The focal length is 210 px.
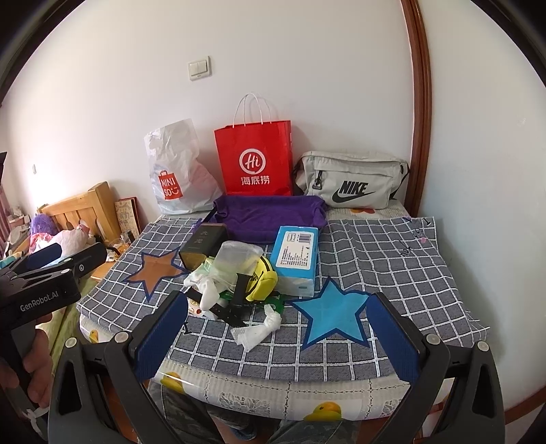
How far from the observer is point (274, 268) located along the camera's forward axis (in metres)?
0.381

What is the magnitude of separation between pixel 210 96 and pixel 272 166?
0.367 metres

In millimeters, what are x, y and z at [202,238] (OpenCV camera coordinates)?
(-173, 14, 467)

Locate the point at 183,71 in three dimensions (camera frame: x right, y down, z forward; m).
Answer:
(-0.356, -0.609, 0.560)

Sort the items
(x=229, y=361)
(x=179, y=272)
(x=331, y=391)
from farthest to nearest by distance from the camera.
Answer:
(x=179, y=272), (x=229, y=361), (x=331, y=391)

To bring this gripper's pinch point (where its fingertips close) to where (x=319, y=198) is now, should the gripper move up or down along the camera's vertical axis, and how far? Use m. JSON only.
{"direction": "up", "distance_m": 0.142}

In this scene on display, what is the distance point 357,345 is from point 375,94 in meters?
0.759

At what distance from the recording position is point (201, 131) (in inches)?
27.48

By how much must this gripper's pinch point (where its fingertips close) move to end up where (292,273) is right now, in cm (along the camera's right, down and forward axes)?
(2.6, 3.7, 23.9)

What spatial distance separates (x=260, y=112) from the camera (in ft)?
2.135

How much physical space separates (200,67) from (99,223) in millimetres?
1031

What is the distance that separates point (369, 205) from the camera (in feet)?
2.102

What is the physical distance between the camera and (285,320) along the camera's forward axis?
1.130 feet

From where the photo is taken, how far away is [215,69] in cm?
56.1

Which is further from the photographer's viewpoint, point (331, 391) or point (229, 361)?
point (229, 361)

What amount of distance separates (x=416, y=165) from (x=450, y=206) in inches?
9.17

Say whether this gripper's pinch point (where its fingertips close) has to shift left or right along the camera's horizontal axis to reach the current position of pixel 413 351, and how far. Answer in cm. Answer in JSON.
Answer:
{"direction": "right", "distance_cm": 5.1}

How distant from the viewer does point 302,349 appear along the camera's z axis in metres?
0.297

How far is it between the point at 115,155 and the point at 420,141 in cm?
134.6

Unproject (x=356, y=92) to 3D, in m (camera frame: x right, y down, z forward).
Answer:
(0.275, -0.488, 0.575)

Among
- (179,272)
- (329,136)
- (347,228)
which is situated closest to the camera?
(179,272)

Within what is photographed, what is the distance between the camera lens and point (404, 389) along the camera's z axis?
8.09 inches

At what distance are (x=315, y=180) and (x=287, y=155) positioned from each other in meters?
0.118

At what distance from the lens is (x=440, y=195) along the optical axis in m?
0.552

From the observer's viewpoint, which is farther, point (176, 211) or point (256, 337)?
point (176, 211)

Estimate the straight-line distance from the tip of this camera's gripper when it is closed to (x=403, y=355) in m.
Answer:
0.084

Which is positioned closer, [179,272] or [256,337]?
[256,337]
